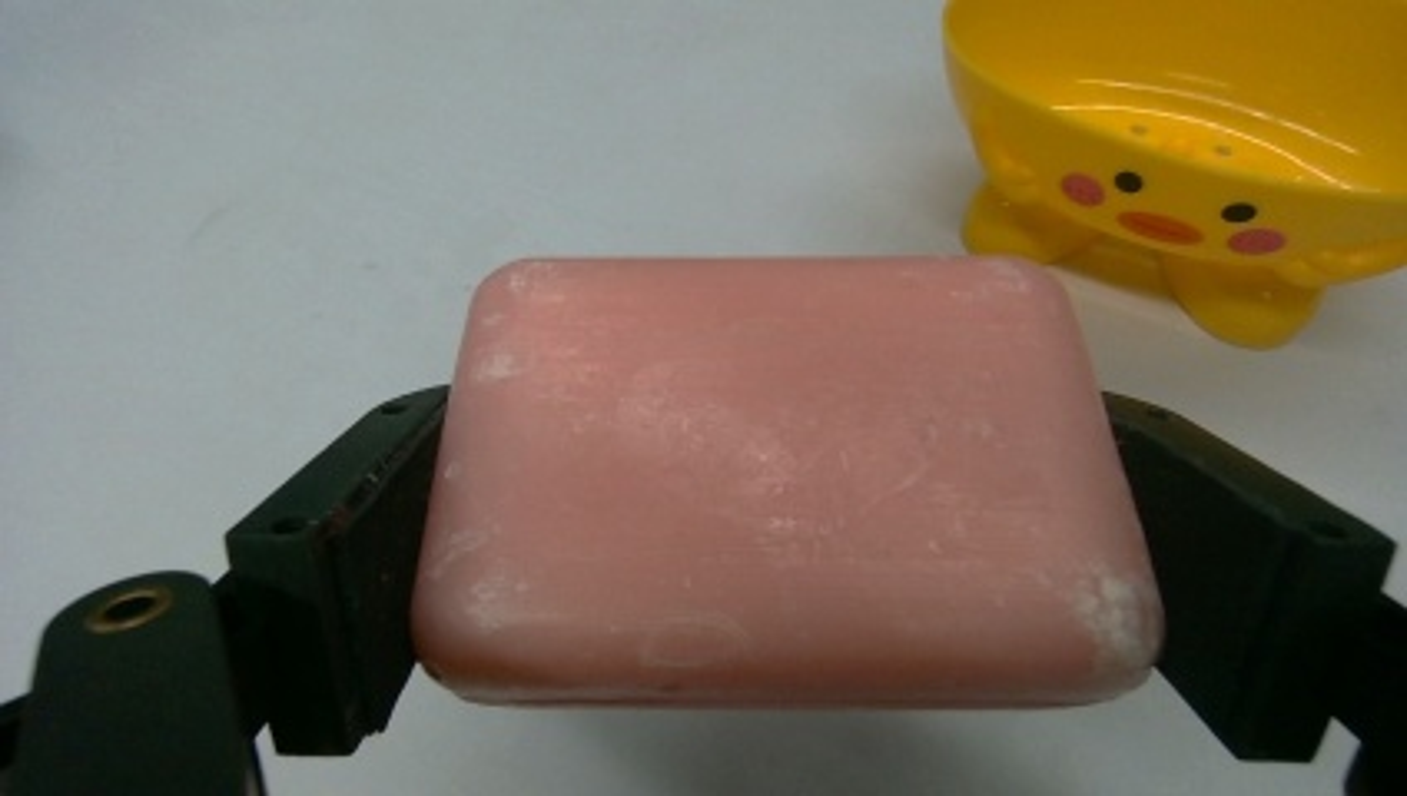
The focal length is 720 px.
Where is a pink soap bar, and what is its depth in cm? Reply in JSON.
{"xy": [784, 505], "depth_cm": 7.2}
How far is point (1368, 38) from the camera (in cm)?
16.6
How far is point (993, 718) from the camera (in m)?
0.14
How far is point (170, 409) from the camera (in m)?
0.21
